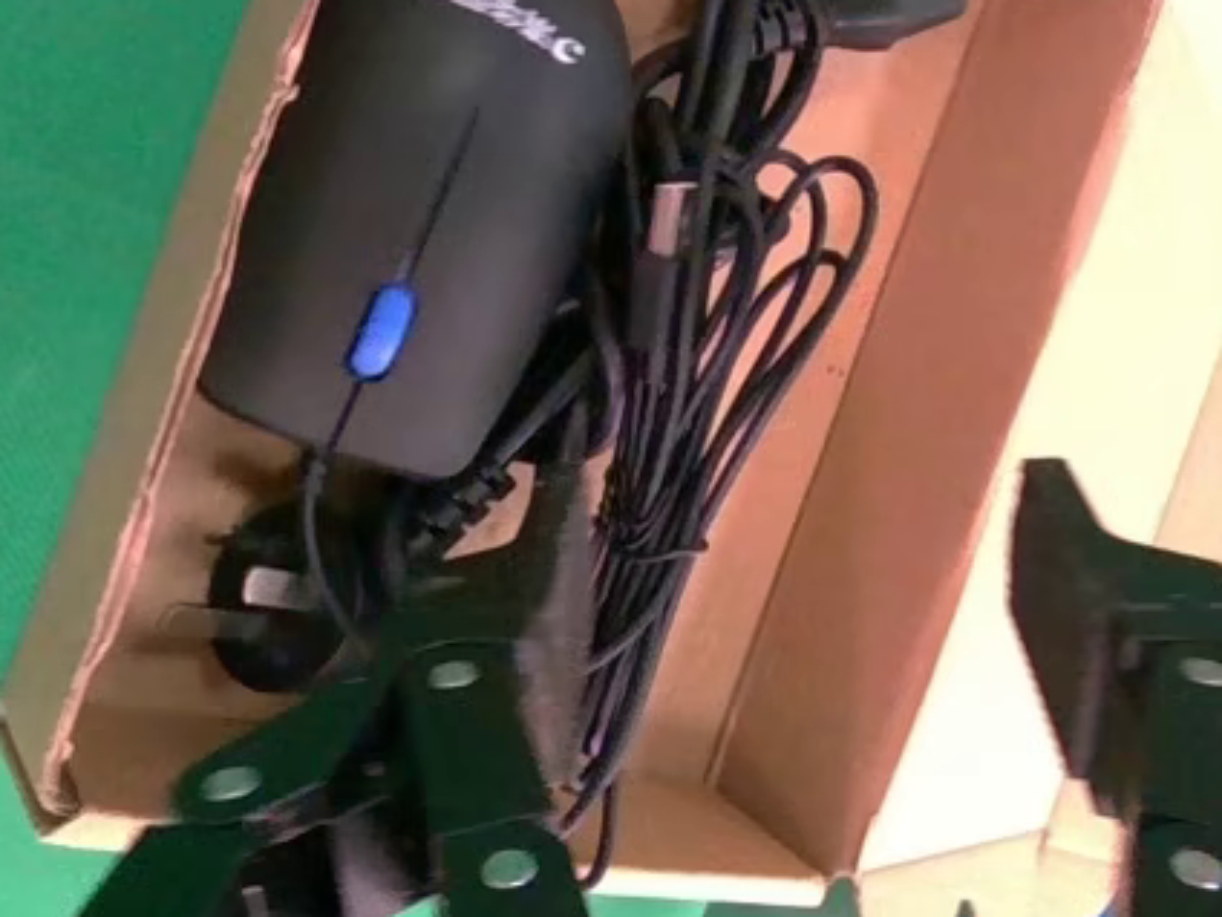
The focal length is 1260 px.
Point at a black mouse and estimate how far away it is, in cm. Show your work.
Pixel: (451, 131)
Endpoints: (279, 124), (588, 234)
Span in the image = √((588 − 279)² + (234 − 124)²) = 328 px
Actual span ≈ 5.8 cm
Depth = focal length × actual span ÷ span in the image = 1260 × 5.8 ÷ 328 = 22.3 cm
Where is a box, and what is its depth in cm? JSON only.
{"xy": [840, 751], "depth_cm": 32.7}
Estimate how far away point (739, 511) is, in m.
0.332
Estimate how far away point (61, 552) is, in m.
0.219
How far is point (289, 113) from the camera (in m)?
0.213
